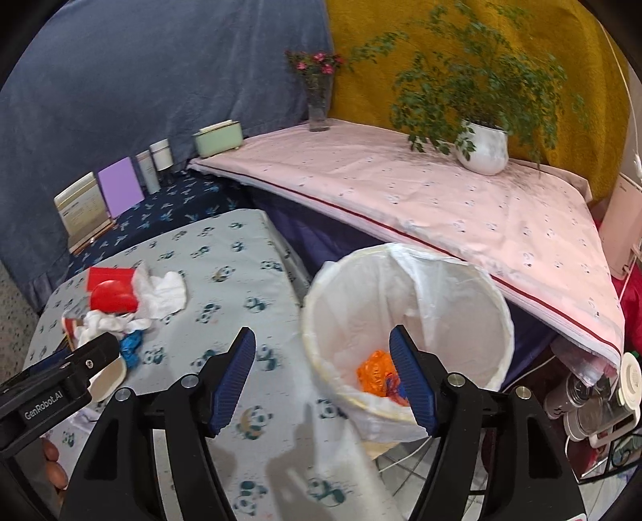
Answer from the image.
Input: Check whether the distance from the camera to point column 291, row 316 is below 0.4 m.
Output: Yes.
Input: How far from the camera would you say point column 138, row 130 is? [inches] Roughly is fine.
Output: 27 in.
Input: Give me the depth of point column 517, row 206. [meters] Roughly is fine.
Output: 0.39 m.
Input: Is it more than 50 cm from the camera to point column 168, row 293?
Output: No.
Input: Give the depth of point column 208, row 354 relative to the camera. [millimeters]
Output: 248 mm.
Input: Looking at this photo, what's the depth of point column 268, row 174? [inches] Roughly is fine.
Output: 22 in.
